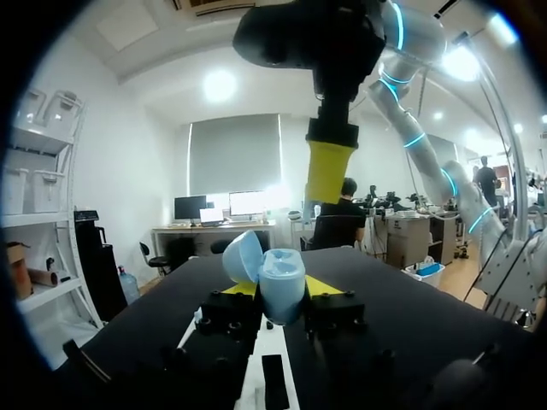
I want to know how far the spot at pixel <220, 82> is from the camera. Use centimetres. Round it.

Around 172cm.

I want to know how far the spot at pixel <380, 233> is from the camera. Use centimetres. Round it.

Around 189cm.

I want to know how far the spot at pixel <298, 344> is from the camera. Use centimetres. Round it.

Around 20cm.

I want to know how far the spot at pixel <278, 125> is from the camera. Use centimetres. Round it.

Around 269cm.

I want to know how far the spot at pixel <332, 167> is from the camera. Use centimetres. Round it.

Around 9cm.

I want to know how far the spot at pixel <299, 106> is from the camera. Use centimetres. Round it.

Around 248cm.

